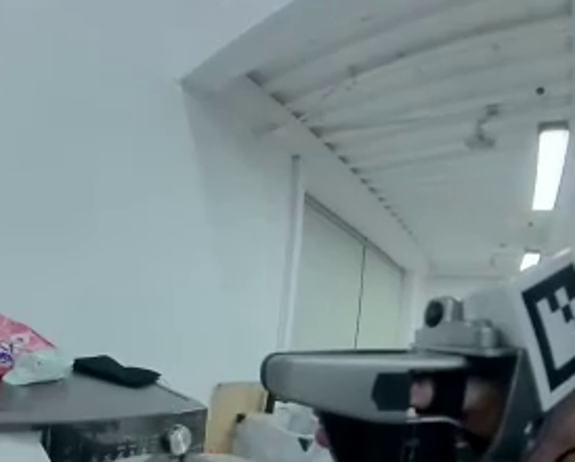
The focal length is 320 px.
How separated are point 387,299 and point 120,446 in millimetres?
4745

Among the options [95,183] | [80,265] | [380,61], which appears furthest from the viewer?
[380,61]

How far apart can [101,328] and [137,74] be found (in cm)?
132.0

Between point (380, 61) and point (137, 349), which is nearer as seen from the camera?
point (137, 349)

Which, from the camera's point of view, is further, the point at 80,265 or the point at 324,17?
the point at 324,17

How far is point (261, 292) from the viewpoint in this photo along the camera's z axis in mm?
2127

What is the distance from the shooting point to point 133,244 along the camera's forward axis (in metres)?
1.352

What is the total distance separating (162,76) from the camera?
1.637 meters

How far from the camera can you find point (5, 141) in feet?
2.998

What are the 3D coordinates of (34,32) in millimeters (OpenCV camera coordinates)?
(-1023, -977, 1047)

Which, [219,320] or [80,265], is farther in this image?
[219,320]

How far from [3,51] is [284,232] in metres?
2.041

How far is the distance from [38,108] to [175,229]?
0.878 m

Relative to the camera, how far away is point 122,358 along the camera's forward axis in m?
1.217

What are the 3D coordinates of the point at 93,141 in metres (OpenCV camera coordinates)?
(-0.834, -0.442, 1.245)

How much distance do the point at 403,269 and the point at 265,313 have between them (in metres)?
3.948

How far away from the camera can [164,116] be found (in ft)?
5.293

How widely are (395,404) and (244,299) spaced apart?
6.219ft

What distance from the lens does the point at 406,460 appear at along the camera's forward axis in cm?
16.8

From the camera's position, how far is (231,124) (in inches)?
81.72

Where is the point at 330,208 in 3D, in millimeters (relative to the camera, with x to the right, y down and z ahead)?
(434, -223, 3383)

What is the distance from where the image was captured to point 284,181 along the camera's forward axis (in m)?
2.518

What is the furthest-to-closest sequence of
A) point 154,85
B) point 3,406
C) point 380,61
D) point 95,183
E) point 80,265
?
point 380,61
point 154,85
point 95,183
point 80,265
point 3,406
